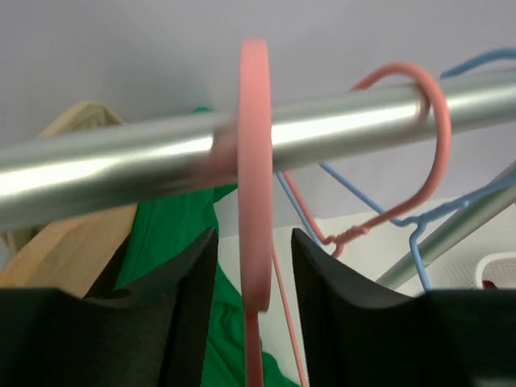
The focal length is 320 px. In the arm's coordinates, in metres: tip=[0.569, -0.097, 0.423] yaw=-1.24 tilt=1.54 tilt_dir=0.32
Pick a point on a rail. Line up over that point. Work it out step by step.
Rail: at (106, 174)
Spot straight below the gripper: (225, 377)
Gap right in the picture ≈ -0.041 m
Gap up in the picture ≈ -0.031 m (measured in the arm's xy plane; from this camera angle, the point appears above the landing spot)
Picture right, in the arm's axes = (cos(yaw), sin(yaw)) = (cos(-1.24), sin(-1.24)) = (0.325, -0.946)
Picture up, in the arm's axes = (-sin(yaw), cos(yaw)) = (0.946, 0.325)
Move = gap right × picture right + gap up × picture up = -0.041 × (0.325, -0.946) + (-0.031) × (0.946, 0.325) = (-0.043, 0.029) m
Target = tip + move = (0.569, -0.097) + (-0.043, 0.029) = (0.526, -0.068) m
Length of the move = √((-0.043)² + 0.029²) = 0.052 m
Lined up before moving (within 0.02 m)? 0.052 ≥ 0.02, so no
